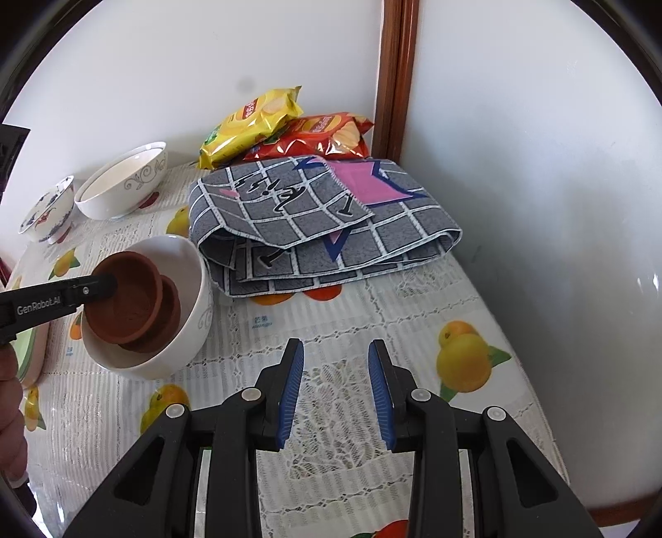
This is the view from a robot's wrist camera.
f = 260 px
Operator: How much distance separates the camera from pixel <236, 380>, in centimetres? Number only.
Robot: 17.1
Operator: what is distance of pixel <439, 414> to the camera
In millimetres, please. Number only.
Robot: 65
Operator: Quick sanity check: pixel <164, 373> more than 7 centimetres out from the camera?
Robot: yep
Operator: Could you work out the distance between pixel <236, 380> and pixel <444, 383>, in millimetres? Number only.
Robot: 158
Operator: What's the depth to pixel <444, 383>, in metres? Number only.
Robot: 0.174
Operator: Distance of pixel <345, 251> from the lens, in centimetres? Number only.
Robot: 23.1
